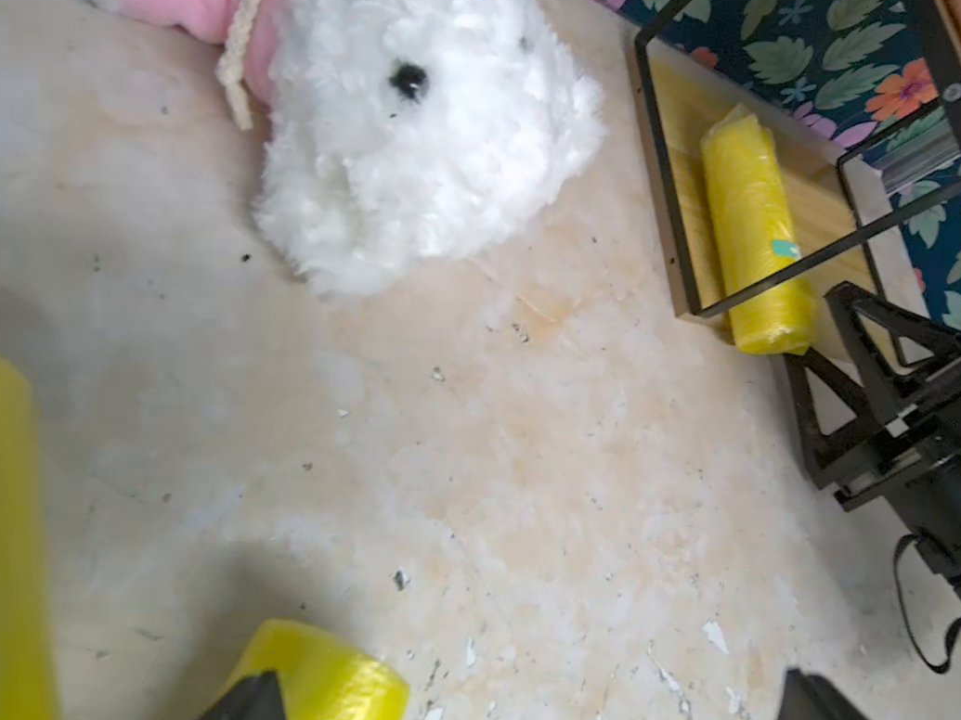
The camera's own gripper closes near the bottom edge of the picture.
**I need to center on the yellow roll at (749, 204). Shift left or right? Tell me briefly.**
Right, I think.

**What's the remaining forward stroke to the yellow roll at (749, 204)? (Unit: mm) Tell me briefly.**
Looks like 328 millimetres.

